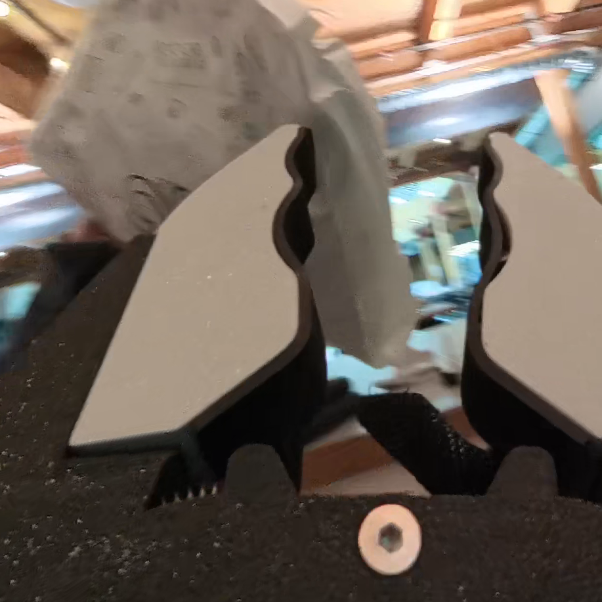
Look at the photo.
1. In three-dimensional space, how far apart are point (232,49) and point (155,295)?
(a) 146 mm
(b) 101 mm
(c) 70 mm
(b) 101 mm
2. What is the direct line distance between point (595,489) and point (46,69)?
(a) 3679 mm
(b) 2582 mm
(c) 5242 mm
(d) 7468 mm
(c) 5242 mm
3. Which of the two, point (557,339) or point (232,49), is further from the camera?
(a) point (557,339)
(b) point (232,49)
(b) point (232,49)
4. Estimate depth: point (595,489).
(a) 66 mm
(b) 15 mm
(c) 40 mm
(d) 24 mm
(a) 66 mm
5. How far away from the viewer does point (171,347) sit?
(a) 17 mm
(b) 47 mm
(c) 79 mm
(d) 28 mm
(c) 79 mm
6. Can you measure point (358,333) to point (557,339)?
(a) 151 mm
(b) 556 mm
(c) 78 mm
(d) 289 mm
(a) 151 mm
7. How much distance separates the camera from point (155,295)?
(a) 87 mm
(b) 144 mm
(a) 87 mm
